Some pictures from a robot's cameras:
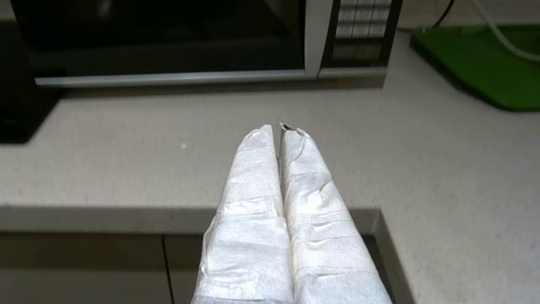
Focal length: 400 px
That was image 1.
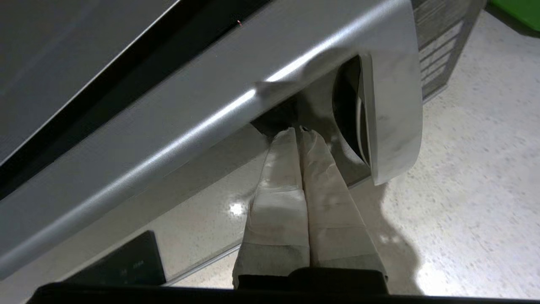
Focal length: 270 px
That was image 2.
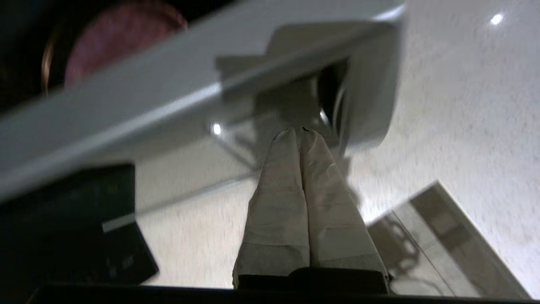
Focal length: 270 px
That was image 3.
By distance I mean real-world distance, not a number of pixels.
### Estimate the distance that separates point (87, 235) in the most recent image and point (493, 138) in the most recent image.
They're about 596 mm apart.

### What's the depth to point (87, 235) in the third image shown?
Looks like 427 mm.

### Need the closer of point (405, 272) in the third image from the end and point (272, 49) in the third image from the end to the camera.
Should be point (405, 272) in the third image from the end.

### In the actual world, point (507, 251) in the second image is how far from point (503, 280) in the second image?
roughly 30 mm

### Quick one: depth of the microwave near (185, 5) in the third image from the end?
That's 498 mm.

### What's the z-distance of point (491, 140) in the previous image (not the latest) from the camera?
It's 312 mm away.

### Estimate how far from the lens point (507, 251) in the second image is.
283 mm or so.

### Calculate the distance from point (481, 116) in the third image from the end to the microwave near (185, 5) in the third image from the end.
approx 421 mm

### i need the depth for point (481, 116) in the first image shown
About 570 mm from the camera.

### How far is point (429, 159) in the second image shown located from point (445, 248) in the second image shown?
I'd say 103 mm.

